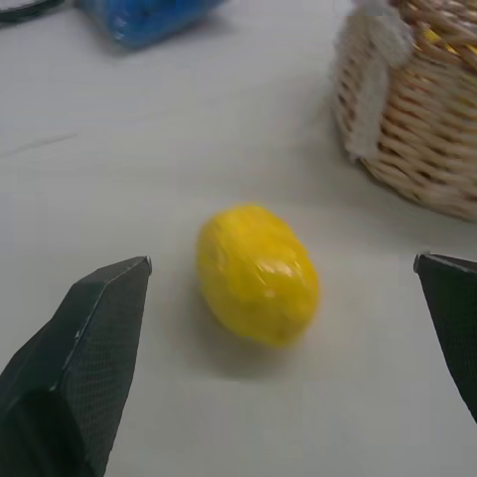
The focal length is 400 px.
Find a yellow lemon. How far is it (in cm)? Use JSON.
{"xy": [255, 272], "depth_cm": 15.8}
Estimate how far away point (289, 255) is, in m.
0.17
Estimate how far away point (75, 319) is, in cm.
6.6
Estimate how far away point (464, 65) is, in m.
0.19
